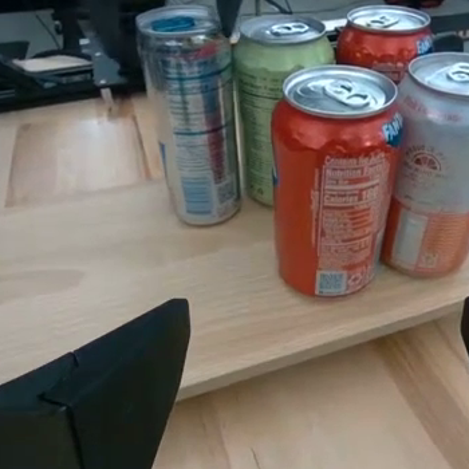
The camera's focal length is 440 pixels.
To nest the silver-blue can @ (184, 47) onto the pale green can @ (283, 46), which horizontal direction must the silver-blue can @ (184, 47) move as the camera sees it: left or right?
right
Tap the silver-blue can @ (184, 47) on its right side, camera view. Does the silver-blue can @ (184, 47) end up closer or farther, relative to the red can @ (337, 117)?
farther
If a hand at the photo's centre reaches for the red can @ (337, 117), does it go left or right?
right
